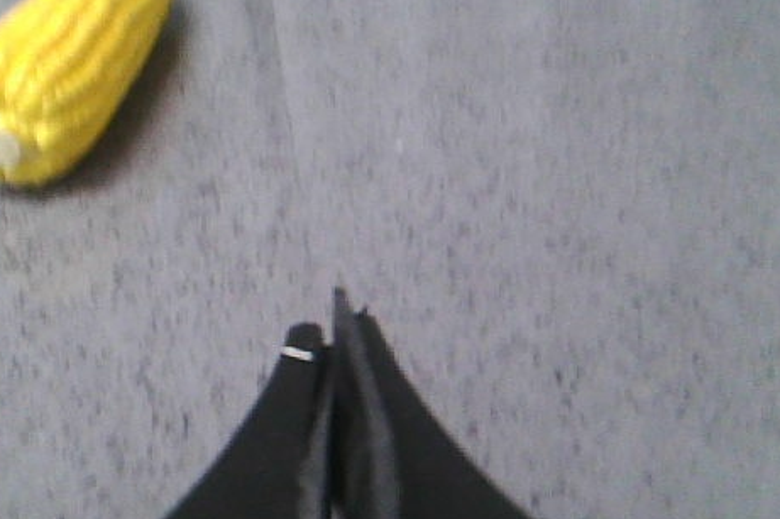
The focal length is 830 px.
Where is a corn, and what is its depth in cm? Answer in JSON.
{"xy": [56, 61], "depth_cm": 27.7}
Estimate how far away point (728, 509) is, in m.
0.158
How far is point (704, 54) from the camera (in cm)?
31.5
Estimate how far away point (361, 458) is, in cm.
7.9
